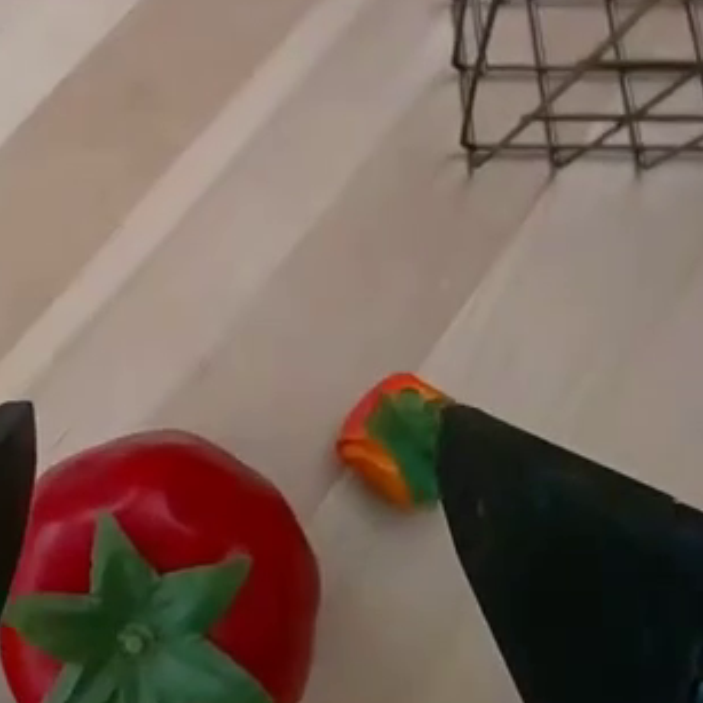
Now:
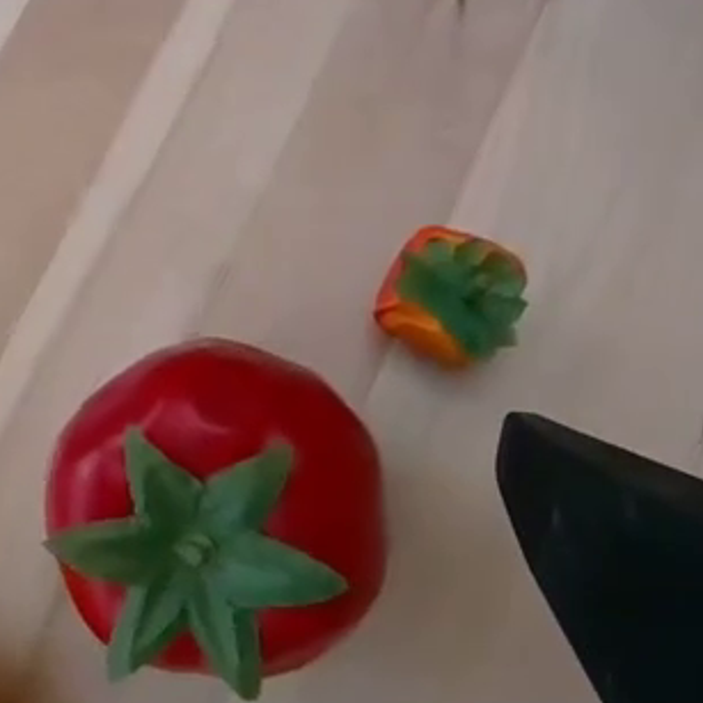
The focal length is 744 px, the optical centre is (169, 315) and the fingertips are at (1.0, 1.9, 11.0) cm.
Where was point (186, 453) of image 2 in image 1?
[151, 545]
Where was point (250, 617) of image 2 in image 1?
out of view
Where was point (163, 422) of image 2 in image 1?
[134, 510]
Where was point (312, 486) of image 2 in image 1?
[258, 601]
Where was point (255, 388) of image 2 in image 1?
[225, 496]
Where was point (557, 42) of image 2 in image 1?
[545, 231]
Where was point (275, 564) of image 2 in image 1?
[210, 670]
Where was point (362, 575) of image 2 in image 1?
[286, 696]
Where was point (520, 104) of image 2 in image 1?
[504, 279]
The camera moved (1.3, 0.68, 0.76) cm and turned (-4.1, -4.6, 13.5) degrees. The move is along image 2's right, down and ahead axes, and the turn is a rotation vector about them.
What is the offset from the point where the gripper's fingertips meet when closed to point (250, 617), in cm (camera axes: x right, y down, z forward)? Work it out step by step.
Match in image 1: out of view, so can't triangulate
Depth by eye ~ 13.4 cm
Right of the camera = (x - centre x) * depth / focal length = (250 - 169) * 13.4 / 744 = 1.5 cm
Down from the camera = (y - centre y) * depth / focal length = (617 - 315) * 13.4 / 744 = 5.4 cm
From the fingertips = (right, down, depth) - fingertips = (1.5, 5.4, 13.4) - (1.0, 1.9, 11.0) = (0.5, 3.5, 2.4) cm
Would the fingertips close on that exact spot? no
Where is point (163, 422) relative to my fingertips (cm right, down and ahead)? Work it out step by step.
Match in image 1: (134, 510)
Lens distortion: small
Without the rotation = (134, 510) rotated by (4.1, 4.6, -13.5) degrees = (233, 451)
Parallax in x = 233 - 163 = 70 px
Pixels from centre = 233 - 169 = 64 px
Depth = (focal length * move right - pixels from centre * move ahead) / parallax = (744 * 1.3 - 64 * 0.76) / 70 = (967.2 - 48.64) / 70 = 918.56 / 70 = 13.1 cm
Right of the camera = (x - centre x) * depth / focal length = (163 - 169) * 13.1 / 744 = -0.1 cm
Down from the camera = (y - centre y) * depth / focal length = (422 - 315) * 13.1 / 744 = 1.9 cm
From the fingertips = (right, down, depth) - fingertips = (-0.1, 1.9, 13.1) - (1.0, 1.9, 11.0) = (-1.1, 0.0, 2.1) cm
Would the fingertips close on that exact spot? no
